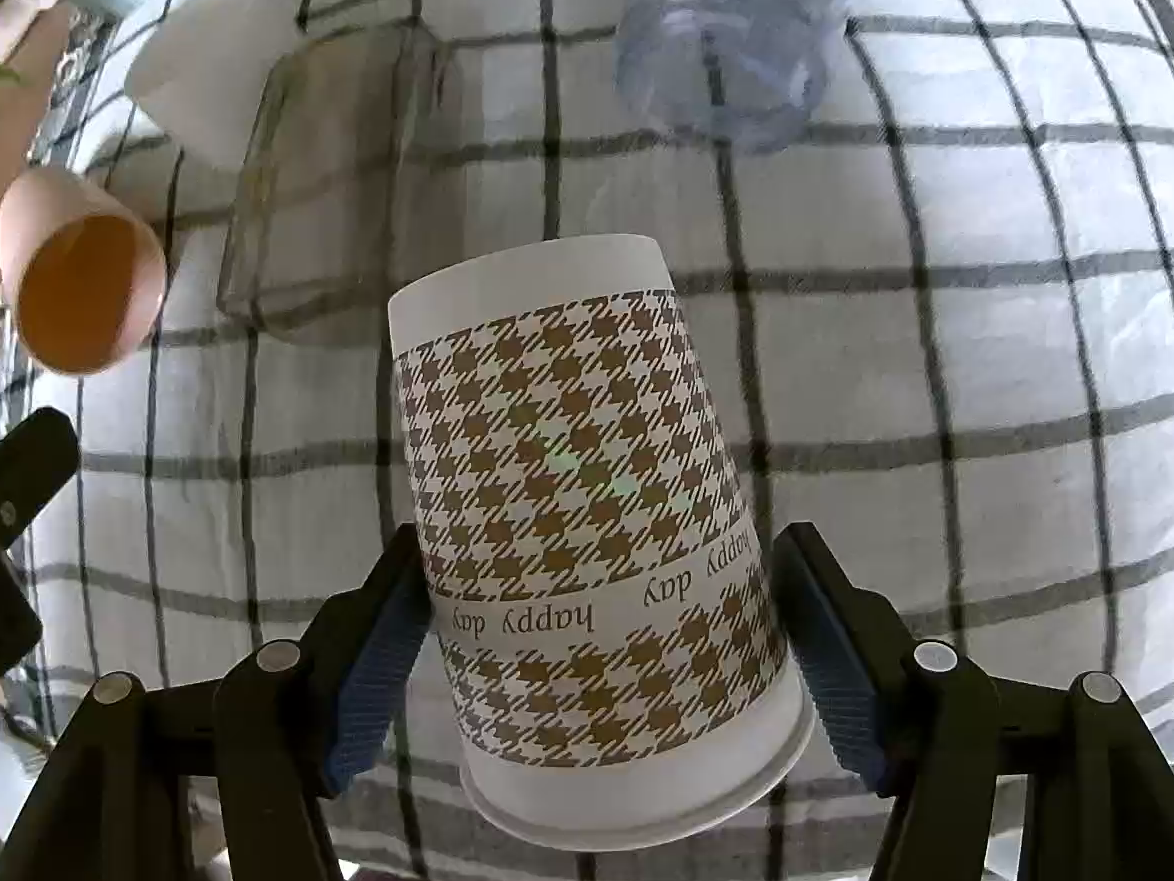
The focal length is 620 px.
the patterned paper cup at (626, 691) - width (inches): 2
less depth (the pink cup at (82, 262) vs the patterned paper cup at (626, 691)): patterned paper cup
